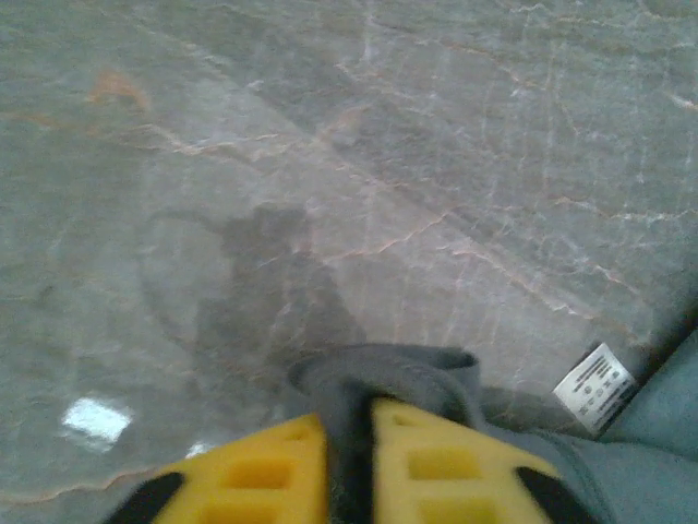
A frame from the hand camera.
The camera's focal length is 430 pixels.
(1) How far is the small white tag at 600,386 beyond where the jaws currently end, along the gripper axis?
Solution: 7.1 cm
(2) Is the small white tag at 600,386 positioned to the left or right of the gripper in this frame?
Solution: Right
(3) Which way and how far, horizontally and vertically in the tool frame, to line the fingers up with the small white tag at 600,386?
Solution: 10.6 cm right, then 5.3 cm down
